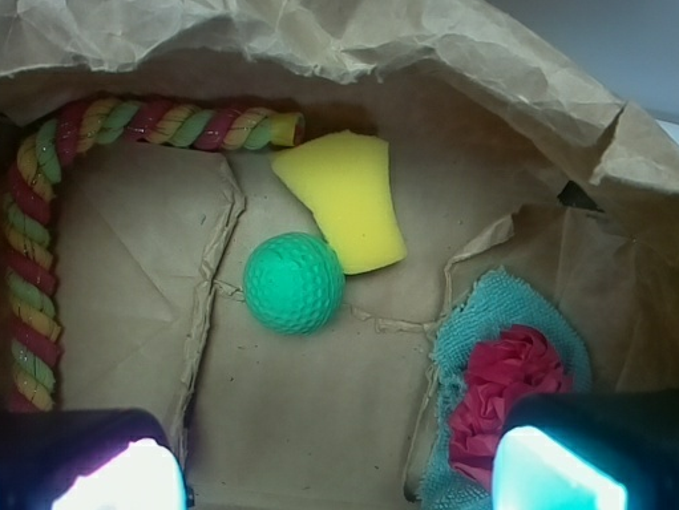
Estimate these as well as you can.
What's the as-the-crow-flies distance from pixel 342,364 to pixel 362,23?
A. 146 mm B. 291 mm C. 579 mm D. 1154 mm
A

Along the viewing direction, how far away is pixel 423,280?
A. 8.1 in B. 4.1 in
A

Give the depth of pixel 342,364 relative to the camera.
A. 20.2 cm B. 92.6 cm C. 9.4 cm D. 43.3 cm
A

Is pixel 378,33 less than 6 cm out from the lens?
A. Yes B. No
B

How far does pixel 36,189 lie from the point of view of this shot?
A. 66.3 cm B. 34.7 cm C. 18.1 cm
C

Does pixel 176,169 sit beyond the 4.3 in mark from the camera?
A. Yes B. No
A

